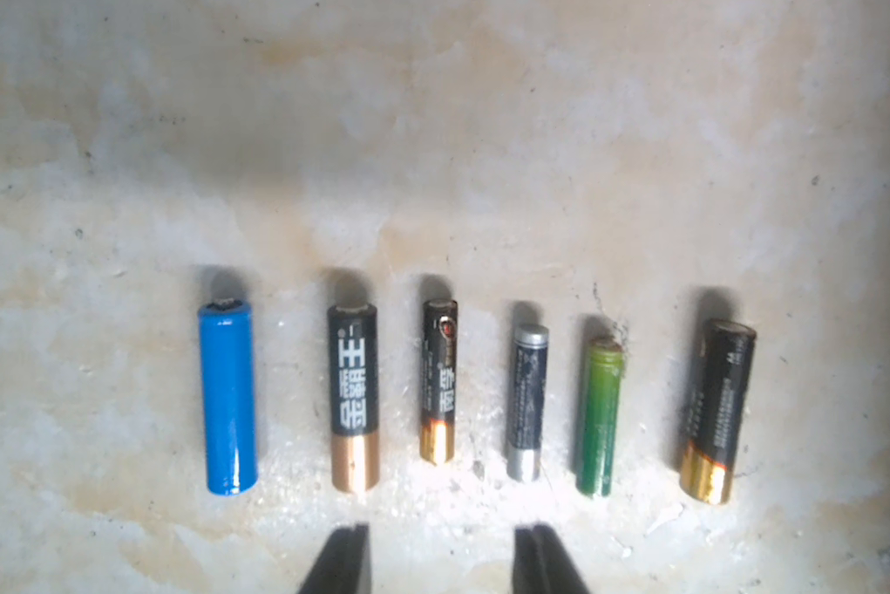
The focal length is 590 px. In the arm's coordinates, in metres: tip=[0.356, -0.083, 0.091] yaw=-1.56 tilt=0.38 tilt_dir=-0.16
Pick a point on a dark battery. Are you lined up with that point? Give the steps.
Dark battery: pixel (526, 335)
Going straight down, the gripper lands at: (442, 389)
Gap right in the image: about 0.023 m
Gap up in the image: about 0.014 m
Image right, in the arm's axes = (cos(yaw), sin(yaw)) = (cos(-1.56), sin(-1.56)) = (0.011, -1.000)
Image up, in the arm's axes = (-sin(yaw), cos(yaw)) = (1.000, 0.011)
Move = gap right * image right + gap up * image up = 0.023 * (0.011, -1.000) + 0.014 * (1.000, 0.011) = (0.014, -0.023) m
New position = tip + move = (0.356, -0.083) + (0.014, -0.023) = (0.370, -0.106) m
Distance to move = sqrt(0.014^2 + (-0.023)^2) = 0.027 m
Lined up (within 0.02 m)? 0.027 >= 0.02, so no
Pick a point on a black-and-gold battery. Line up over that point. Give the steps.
Black-and-gold battery: pixel (439, 320)
Going straight down, the gripper lands at: (442, 389)
Gap right in the image: about -0.001 m
Gap up in the image: about 0.019 m
Image right, in the arm's axes = (cos(yaw), sin(yaw)) = (cos(-1.56), sin(-1.56)) = (0.011, -1.000)
Image up, in the arm's axes = (-sin(yaw), cos(yaw)) = (1.000, 0.011)
Move = gap right * image right + gap up * image up = -0.001 * (0.011, -1.000) + 0.019 * (1.000, 0.011) = (0.019, 0.001) m
New position = tip + move = (0.356, -0.083) + (0.019, 0.001) = (0.375, -0.082) m
Distance to move = sqrt(0.019^2 + 0.001^2) = 0.019 m
Already lined up (within 0.02 m)? 0.019 < 0.02, so yes
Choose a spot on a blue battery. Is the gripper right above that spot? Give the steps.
Blue battery: pixel (225, 317)
Going straight down, the gripper lands at: (442, 389)
Gap right in the image: about -0.057 m
Gap up in the image: about 0.022 m
Image right, in the arm's axes = (cos(yaw), sin(yaw)) = (cos(-1.56), sin(-1.56)) = (0.011, -1.000)
Image up, in the arm's axes = (-sin(yaw), cos(yaw)) = (1.000, 0.011)
Move = gap right * image right + gap up * image up = -0.057 * (0.011, -1.000) + 0.022 * (1.000, 0.011) = (0.021, 0.057) m
New position = tip + move = (0.356, -0.083) + (0.021, 0.057) = (0.377, -0.026) m
Distance to move = sqrt(0.021^2 + 0.057^2) = 0.061 m
Lined up (within 0.02 m)? 0.061 >= 0.02, so no
